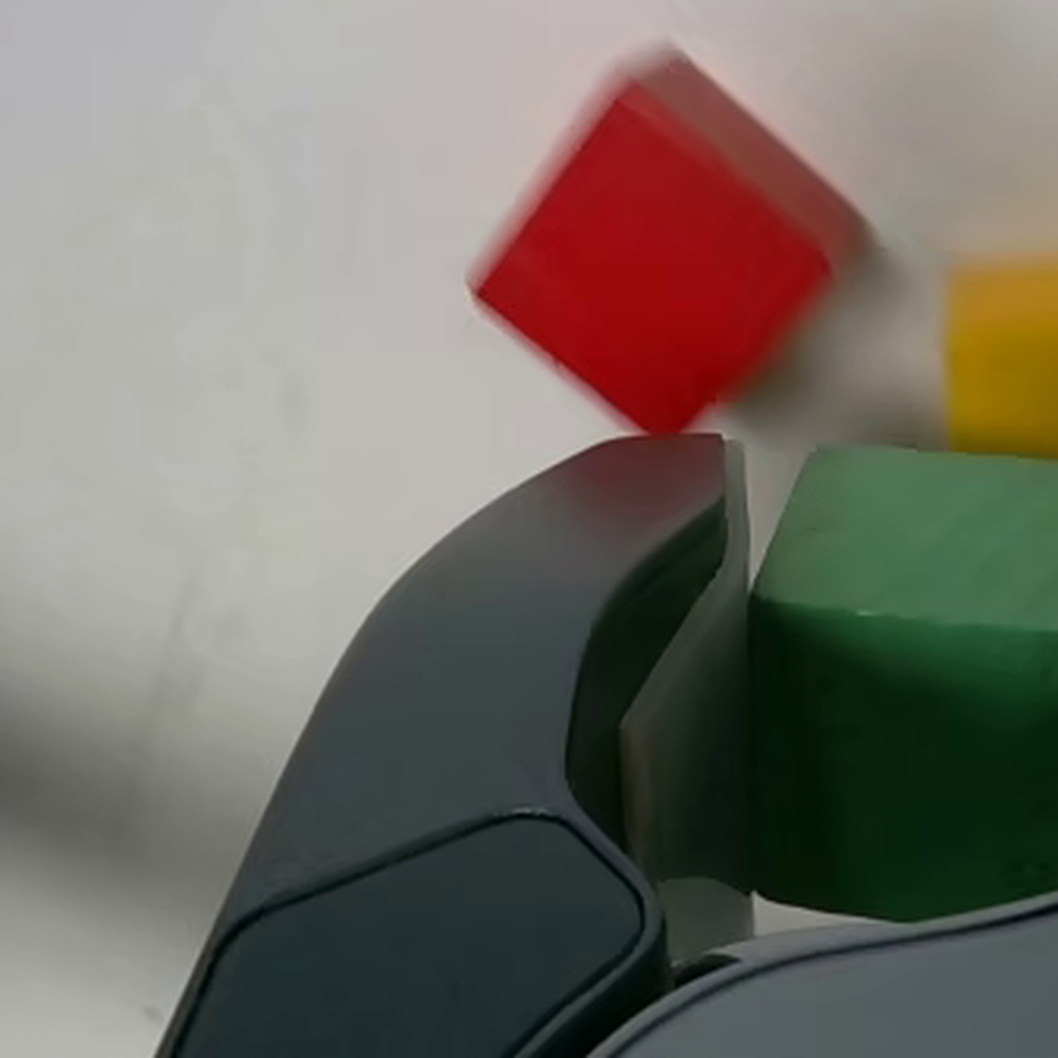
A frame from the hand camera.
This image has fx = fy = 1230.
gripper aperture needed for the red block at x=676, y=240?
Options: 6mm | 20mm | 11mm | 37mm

37mm

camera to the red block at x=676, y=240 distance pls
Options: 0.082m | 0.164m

0.164m

